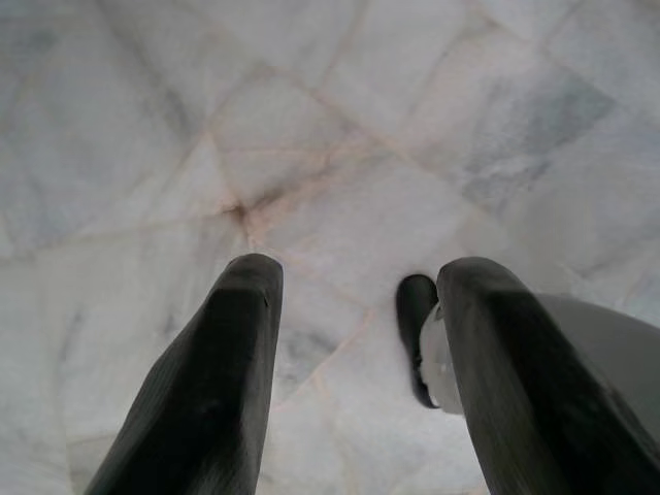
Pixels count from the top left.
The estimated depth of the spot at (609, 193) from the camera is 622 millimetres.
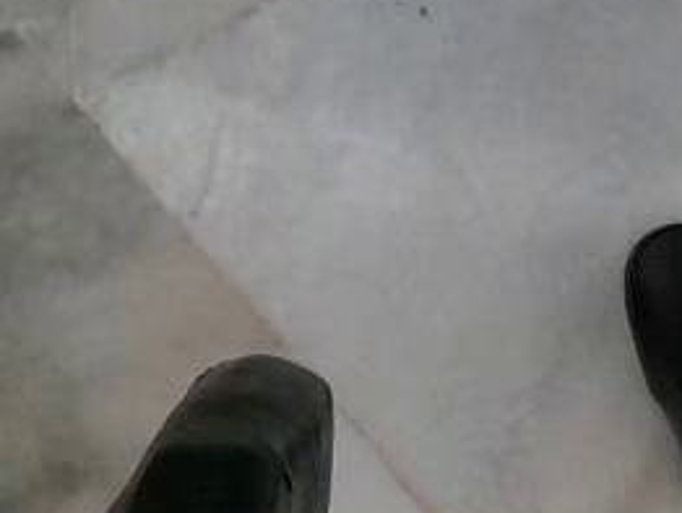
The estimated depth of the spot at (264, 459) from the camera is 76 millimetres.
